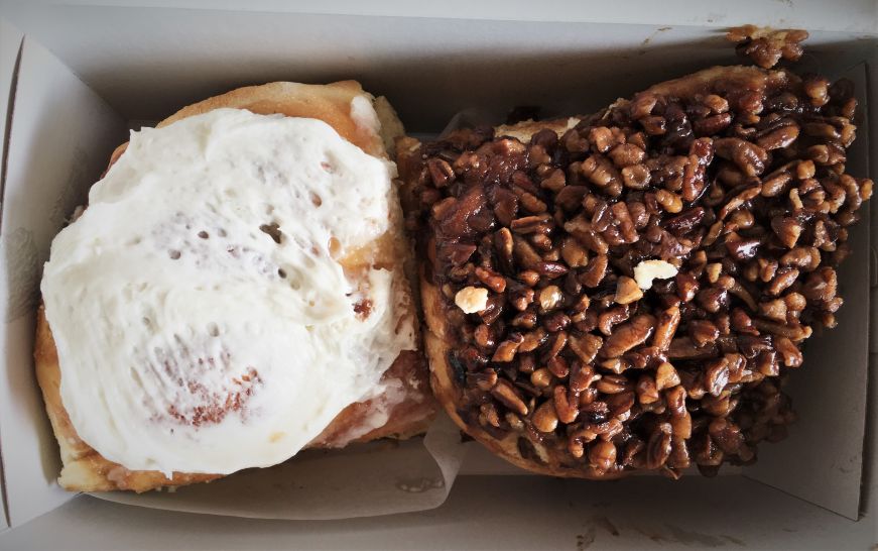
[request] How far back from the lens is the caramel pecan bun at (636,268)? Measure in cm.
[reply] 23.5 centimetres
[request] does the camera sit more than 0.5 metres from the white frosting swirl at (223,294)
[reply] no
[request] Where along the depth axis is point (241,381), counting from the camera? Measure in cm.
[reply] 24.4 centimetres
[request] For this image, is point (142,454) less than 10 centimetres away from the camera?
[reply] no
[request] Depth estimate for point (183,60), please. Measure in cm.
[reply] 27.1 centimetres
